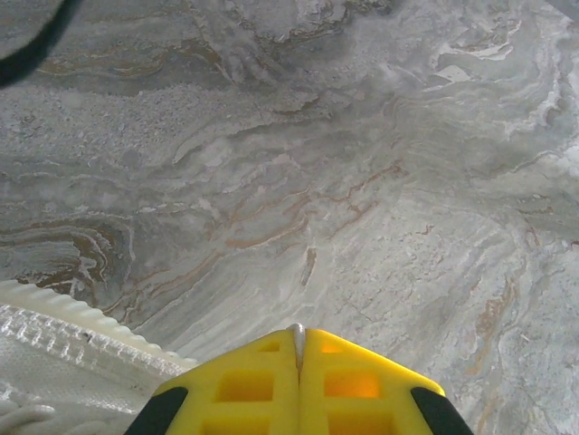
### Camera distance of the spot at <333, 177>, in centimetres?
It's roughly 24.2cm from the lens.

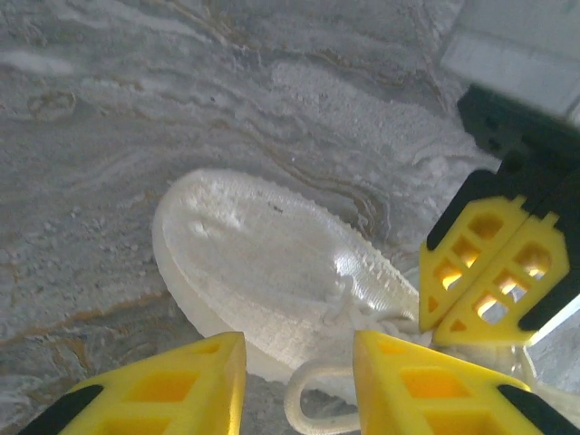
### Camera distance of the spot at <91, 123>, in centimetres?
It's roughly 18.6cm from the lens.

